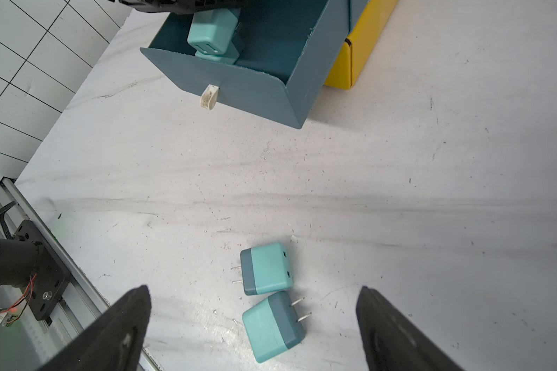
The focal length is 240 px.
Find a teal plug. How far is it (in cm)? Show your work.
Position in the image: (265, 262)
Endpoints: (242, 273), (288, 264)
Apparent size = sqrt((288 - 242)^2 + (273 - 264)^2) = 47 px
Physical size ≈ 4.7 cm
Distance from the camera = focal length * physical size / apparent size = 240 * 4.7 / 47 = 24.0 cm
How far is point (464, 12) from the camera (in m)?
0.279
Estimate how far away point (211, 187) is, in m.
0.325
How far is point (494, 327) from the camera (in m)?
0.178
